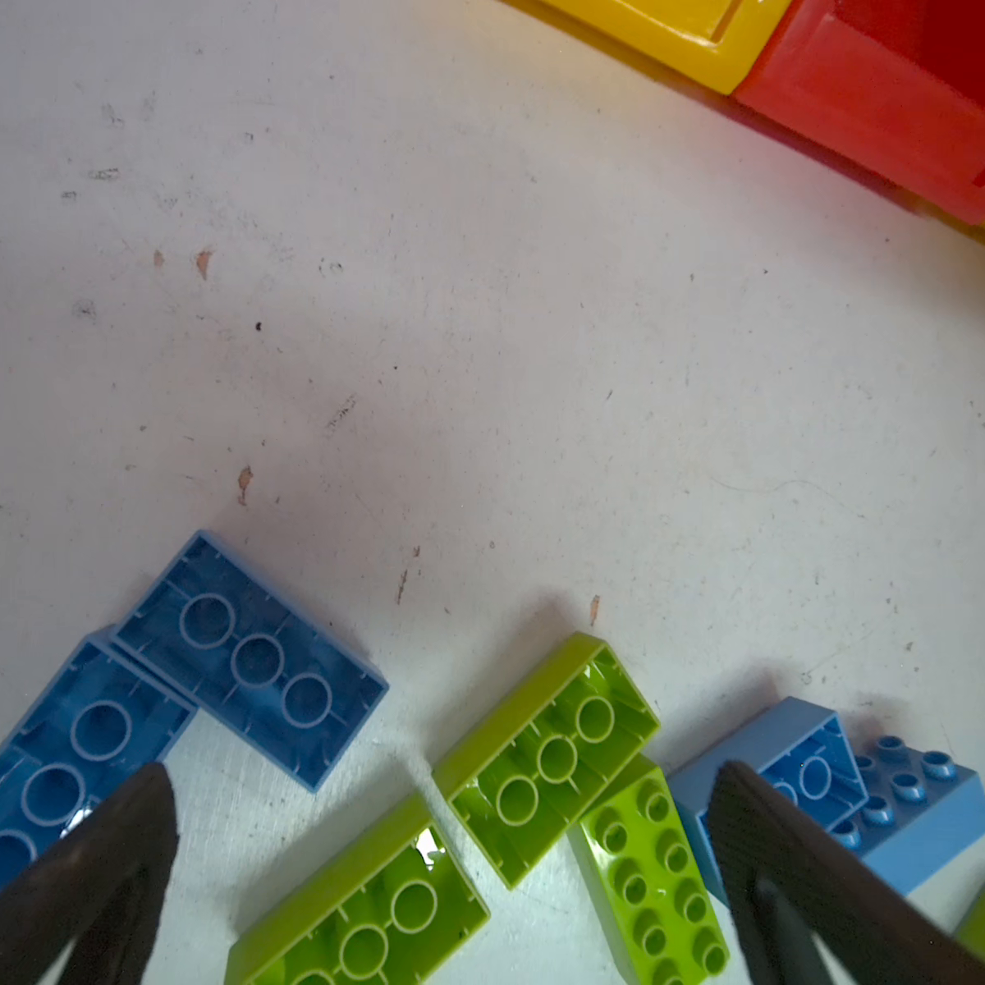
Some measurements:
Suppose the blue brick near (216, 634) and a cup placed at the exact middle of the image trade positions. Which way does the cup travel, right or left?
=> Left.
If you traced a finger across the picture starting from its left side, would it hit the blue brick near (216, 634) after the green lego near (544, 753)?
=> No.
